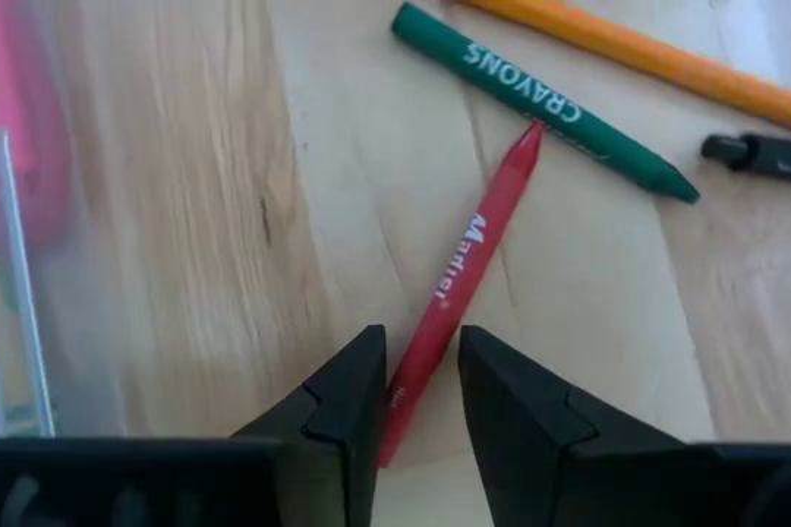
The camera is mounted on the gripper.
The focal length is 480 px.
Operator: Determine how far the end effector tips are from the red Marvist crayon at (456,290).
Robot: Around 20 mm
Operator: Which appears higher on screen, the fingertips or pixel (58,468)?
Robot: The fingertips
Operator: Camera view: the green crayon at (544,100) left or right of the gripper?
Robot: Right
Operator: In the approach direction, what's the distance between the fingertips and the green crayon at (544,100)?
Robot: Around 9 mm
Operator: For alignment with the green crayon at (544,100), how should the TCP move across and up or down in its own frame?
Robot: 24 mm to the right, 55 mm up
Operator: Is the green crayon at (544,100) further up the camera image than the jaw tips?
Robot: Yes
